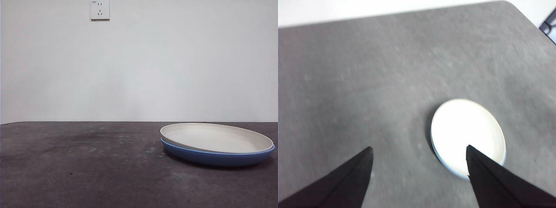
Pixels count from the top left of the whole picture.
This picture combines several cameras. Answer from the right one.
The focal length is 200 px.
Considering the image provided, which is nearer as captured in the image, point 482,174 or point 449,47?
point 482,174

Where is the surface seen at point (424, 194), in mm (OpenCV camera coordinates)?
(10, 196, 430)

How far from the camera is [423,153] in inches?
18.81

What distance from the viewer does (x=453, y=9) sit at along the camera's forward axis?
84.5 centimetres

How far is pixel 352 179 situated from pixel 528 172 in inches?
21.87

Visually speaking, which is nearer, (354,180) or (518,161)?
(354,180)

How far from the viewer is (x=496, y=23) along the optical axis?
875mm

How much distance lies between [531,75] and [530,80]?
0.033 meters

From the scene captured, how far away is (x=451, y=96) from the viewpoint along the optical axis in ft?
1.952

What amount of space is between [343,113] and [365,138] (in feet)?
0.278

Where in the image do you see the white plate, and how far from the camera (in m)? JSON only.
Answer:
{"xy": [468, 135], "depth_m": 0.530}

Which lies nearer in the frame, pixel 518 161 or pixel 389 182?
pixel 389 182

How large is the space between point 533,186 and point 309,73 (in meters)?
0.557

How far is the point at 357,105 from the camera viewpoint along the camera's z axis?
499 mm

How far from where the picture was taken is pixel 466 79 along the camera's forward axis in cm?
65.0

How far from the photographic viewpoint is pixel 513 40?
83.9 cm

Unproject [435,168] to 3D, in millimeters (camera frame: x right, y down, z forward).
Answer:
(36, 153, 466)

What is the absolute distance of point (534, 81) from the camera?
2.397ft
